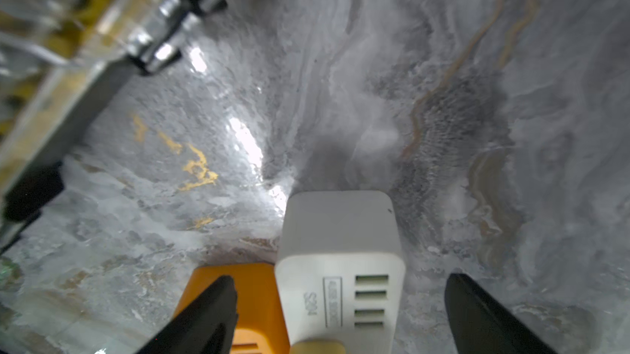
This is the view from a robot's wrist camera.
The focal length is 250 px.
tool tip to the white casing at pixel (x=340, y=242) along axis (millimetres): 5
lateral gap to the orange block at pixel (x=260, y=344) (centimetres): left 3.8
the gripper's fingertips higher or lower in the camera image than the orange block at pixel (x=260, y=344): higher
